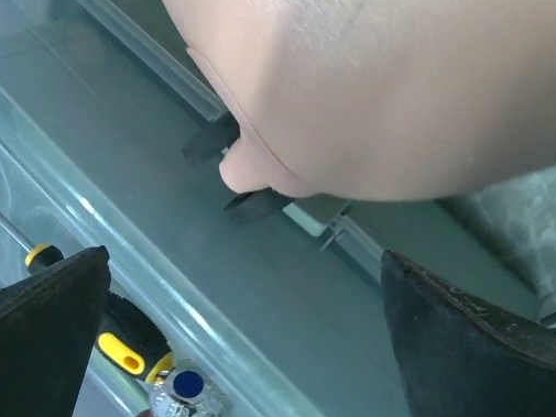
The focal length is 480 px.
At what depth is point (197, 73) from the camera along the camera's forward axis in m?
0.291

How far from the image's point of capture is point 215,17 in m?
0.129

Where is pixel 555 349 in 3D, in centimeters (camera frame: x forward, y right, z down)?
(7.6, 4.4, 2.2)

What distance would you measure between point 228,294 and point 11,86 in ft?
0.560

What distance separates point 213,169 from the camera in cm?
27.5

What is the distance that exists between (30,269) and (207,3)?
20.7 cm

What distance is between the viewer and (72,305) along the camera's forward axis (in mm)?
120

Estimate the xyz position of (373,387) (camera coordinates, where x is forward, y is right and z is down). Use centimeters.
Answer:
(23.3, 4.6, 8.7)

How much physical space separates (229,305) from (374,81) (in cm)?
14.5

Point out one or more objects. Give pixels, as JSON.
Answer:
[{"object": "screwdriver", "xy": [42, 256]}]

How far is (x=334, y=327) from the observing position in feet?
0.802

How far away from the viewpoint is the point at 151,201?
9.78 inches

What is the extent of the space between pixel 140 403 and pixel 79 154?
0.179 meters

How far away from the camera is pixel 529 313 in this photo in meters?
0.320

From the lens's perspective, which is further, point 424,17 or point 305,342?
point 305,342

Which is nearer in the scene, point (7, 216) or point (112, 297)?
point (112, 297)

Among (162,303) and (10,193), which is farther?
(10,193)

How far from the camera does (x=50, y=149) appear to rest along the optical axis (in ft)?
0.828
